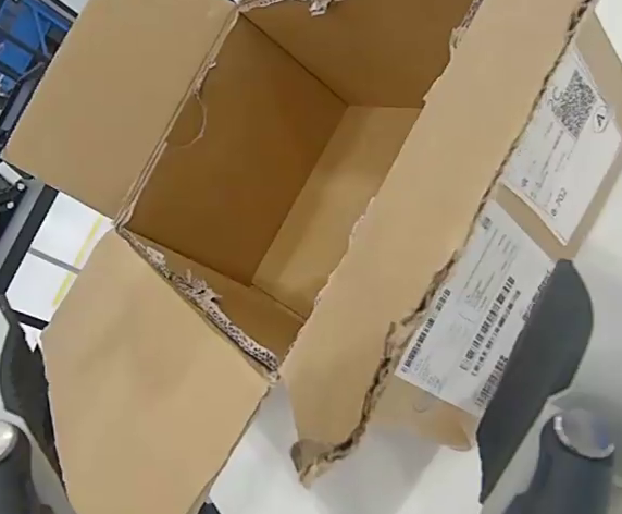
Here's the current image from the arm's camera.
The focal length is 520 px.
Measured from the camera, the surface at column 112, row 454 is 10.8in away.
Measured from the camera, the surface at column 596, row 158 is 11.5in away.
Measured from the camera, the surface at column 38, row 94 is 17.6in away.
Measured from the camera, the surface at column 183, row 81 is 17.8in away.
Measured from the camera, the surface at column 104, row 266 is 16.2in away.
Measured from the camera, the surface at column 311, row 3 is 15.0in away.
